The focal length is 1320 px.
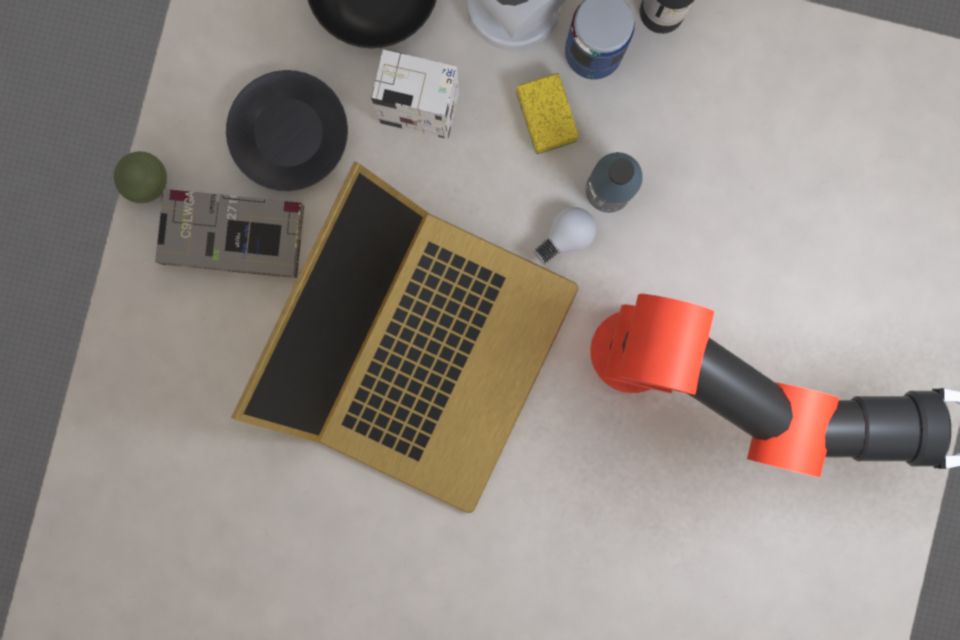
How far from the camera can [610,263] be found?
5.670 feet

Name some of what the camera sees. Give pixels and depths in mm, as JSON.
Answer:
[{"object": "plate", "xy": [286, 130], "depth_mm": 1730}, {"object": "jar", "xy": [599, 37], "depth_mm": 1590}]

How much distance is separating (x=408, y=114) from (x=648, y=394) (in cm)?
47.5

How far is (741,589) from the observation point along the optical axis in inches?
67.33

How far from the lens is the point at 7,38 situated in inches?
93.40

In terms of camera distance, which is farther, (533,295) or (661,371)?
(533,295)

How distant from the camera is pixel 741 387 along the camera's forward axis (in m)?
1.386

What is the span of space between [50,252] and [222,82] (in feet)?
2.545

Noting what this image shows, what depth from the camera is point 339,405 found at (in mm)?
1707

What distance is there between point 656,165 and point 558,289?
0.686 feet

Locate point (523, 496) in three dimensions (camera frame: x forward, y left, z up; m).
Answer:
(1.714, -0.056, -0.229)

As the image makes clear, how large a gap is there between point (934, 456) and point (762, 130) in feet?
1.686

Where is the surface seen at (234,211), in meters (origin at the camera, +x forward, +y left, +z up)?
(1.693, 0.314, 0.139)

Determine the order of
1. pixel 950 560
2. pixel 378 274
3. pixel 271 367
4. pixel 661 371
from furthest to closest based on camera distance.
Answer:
pixel 950 560, pixel 378 274, pixel 271 367, pixel 661 371

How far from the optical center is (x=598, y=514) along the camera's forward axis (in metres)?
1.714

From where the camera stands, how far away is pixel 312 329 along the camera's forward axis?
5.206 feet

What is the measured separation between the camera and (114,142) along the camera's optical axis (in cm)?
236.5

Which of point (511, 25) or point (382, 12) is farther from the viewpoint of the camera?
point (382, 12)
